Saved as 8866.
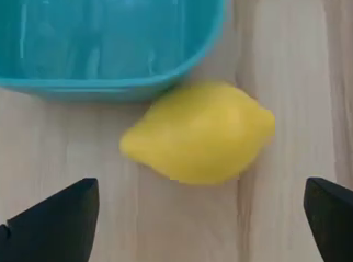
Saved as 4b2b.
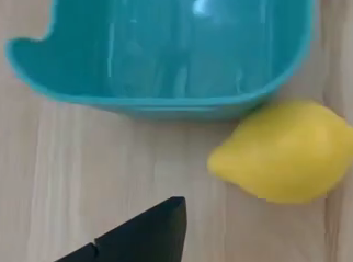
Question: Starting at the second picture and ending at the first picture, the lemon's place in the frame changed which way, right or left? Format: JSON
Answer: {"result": "left"}

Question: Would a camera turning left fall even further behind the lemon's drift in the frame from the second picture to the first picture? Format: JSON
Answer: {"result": "no"}

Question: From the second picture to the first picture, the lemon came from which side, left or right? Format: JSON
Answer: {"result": "right"}

